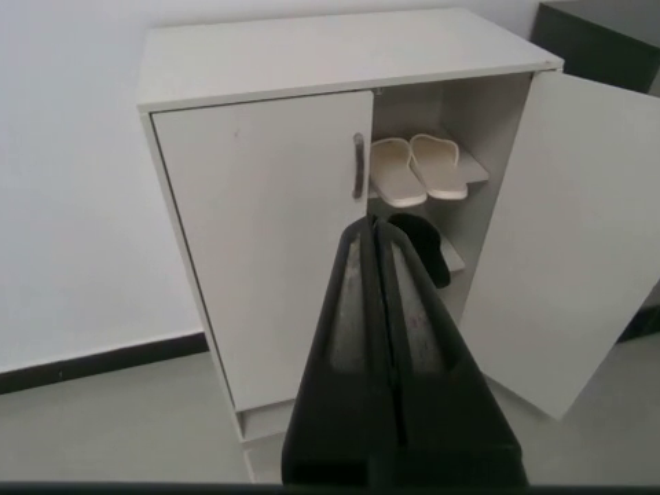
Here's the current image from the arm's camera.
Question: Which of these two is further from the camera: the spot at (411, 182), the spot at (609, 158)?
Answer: spot at (411, 182)

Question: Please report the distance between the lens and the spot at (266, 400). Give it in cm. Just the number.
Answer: 79.5

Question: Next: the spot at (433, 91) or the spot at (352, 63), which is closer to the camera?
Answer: spot at (352, 63)

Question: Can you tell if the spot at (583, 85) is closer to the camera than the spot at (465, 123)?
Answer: Yes.

